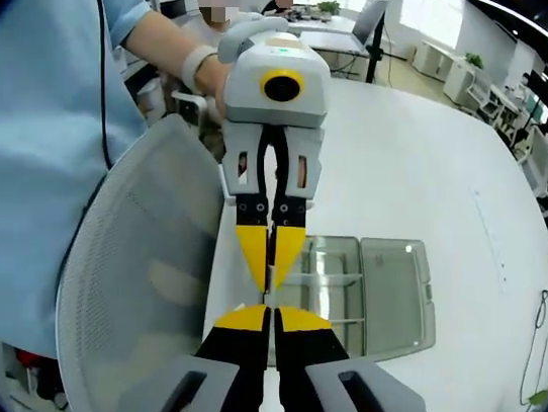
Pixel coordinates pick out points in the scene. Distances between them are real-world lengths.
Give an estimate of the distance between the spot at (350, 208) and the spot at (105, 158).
about 14.6 inches
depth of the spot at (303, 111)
about 5.6 inches
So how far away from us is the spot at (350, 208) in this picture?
about 13.5 inches
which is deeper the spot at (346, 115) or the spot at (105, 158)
the spot at (346, 115)
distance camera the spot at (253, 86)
about 4.8 inches
